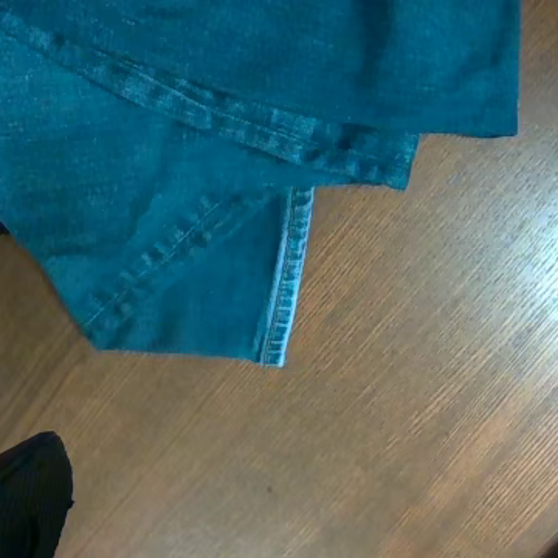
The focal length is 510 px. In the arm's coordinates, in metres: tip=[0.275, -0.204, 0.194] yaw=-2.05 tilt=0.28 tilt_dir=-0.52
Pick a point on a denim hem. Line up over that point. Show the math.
Denim hem: at (284, 301)
Spot straight below the gripper: (307, 285)
Gap right in the image ≈ -0.013 m
Gap up in the image ≈ -0.008 m
Image right, in the arm's axes = (cos(yaw), sin(yaw)) = (cos(-2.05), sin(-2.05)) = (-0.461, -0.887)
Image up, in the arm's axes = (-sin(yaw), cos(yaw)) = (0.887, -0.461)
Move = gap right × image right + gap up × image up = -0.013 × (-0.461, -0.887) + (-0.008) × (0.887, -0.461) = (-0.001, 0.015) m
New position = tip + move = (0.275, -0.204) + (-0.001, 0.015) = (0.274, -0.189) m
Length of the move = √((-0.001)² + 0.015²) = 0.015 m
Already lined up (within 0.02 m)? 0.015 < 0.02, so yes
